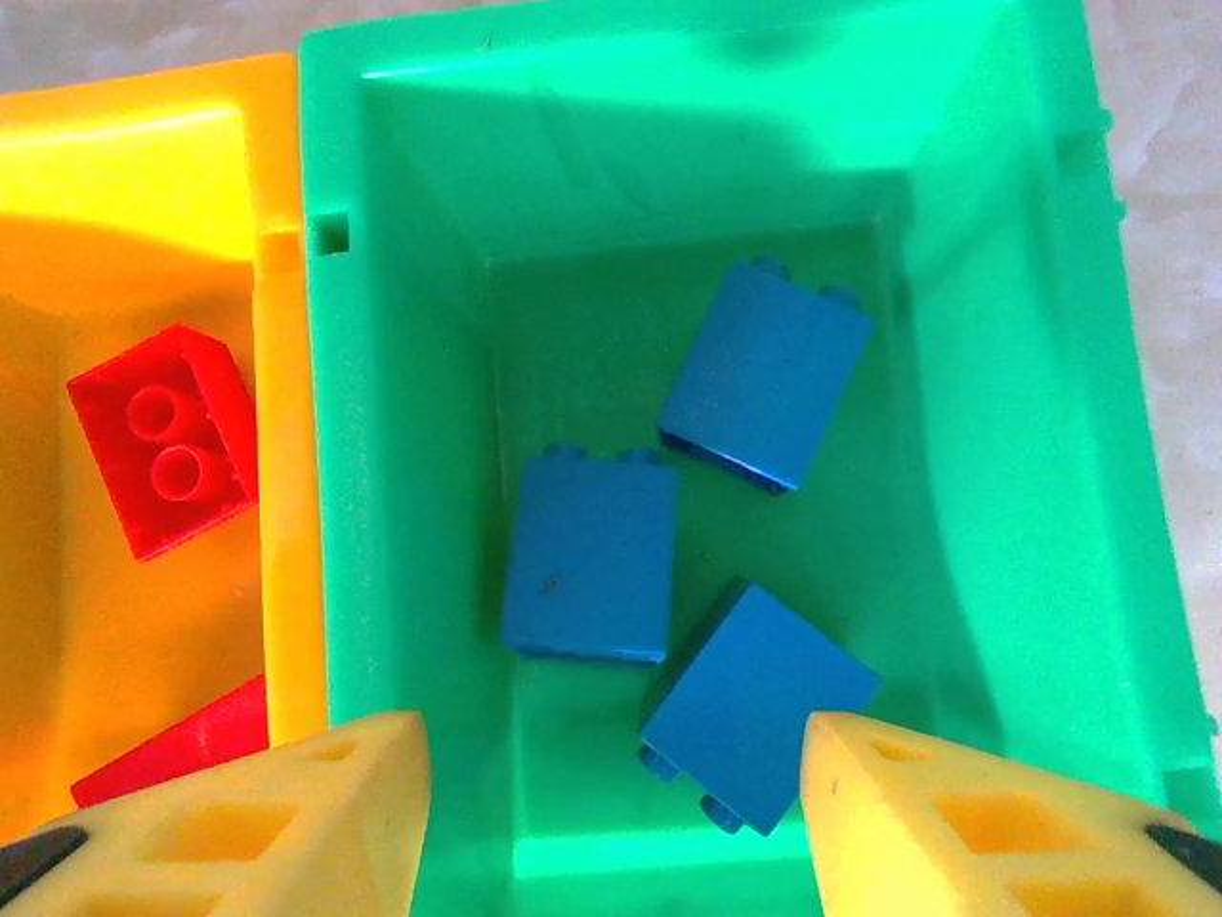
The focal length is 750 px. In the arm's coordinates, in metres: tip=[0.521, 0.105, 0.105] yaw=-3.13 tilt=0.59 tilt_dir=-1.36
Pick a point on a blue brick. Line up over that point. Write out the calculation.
Blue brick: pixel (587, 583)
Spot straight below the gripper: (652, 676)
Gap right in the image: about -0.013 m
Gap up in the image: about 0.019 m
Image right, in the arm's axes = (cos(yaw), sin(yaw)) = (cos(-3.13), sin(-3.13)) = (-1.000, -0.012)
Image up, in the arm's axes = (-sin(yaw), cos(yaw)) = (0.012, -1.000)
Move = gap right * image right + gap up * image up = -0.013 * (-1.000, -0.012) + 0.019 * (0.012, -1.000) = (0.013, -0.019) m
New position = tip + move = (0.521, 0.105) + (0.013, -0.019) = (0.534, 0.086) m
Distance to move = sqrt(0.013^2 + (-0.019)^2) = 0.023 m
Lined up already (within 0.02 m)? 0.023 >= 0.02, so no
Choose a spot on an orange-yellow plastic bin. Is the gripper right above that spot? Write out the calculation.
Orange-yellow plastic bin: pixel (149, 190)
Spot straight below the gripper: (652, 676)
Gap right in the image: about -0.093 m
Gap up in the image: about 0.094 m
Image right, in the arm's axes = (cos(yaw), sin(yaw)) = (cos(-3.13), sin(-3.13)) = (-1.000, -0.012)
Image up, in the arm's axes = (-sin(yaw), cos(yaw)) = (0.012, -1.000)
Move = gap right * image right + gap up * image up = -0.093 * (-1.000, -0.012) + 0.094 * (0.012, -1.000) = (0.094, -0.093) m
New position = tip + move = (0.521, 0.105) + (0.094, -0.093) = (0.615, 0.012) m
Distance to move = sqrt(0.094^2 + (-0.093)^2) = 0.132 m
Lined up (within 0.02 m)? 0.132 >= 0.02, so no
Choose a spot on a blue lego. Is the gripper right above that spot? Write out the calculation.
Blue lego: pixel (766, 373)
Spot straight below the gripper: (652, 676)
Gap right in the image: about 0.024 m
Gap up in the image: about 0.061 m
Image right, in the arm's axes = (cos(yaw), sin(yaw)) = (cos(-3.13), sin(-3.13)) = (-1.000, -0.012)
Image up, in the arm's axes = (-sin(yaw), cos(yaw)) = (0.012, -1.000)
Move = gap right * image right + gap up * image up = 0.024 * (-1.000, -0.012) + 0.061 * (0.012, -1.000) = (-0.023, -0.061) m
New position = tip + move = (0.521, 0.105) + (-0.023, -0.061) = (0.498, 0.044) m
Distance to move = sqrt((-0.023)^2 + (-0.061)^2) = 0.065 m
Lined up (within 0.02 m)? 0.065 >= 0.02, so no
